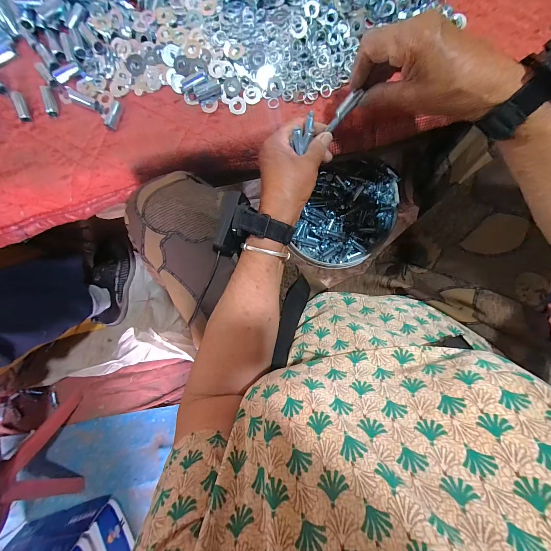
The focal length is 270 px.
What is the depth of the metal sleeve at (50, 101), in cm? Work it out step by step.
Edges: (46, 85), (53, 117)
Actual size ≈ 4.2 cm
Size in pixels = √((53 - 46)² + (117 - 85)²) = 33 px
Distance = focal length · actual size / size in pixels = 270 · 4.2 / 33 = 34.4 cm
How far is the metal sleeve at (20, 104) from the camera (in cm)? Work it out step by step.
Edges: (14, 90), (27, 122)
Actual size ≈ 4.3 cm
Size in pixels = √((27 - 14)² + (122 - 90)²) = 35 px
Distance = focal length · actual size / size in pixels = 270 · 4.3 / 35 = 33.2 cm
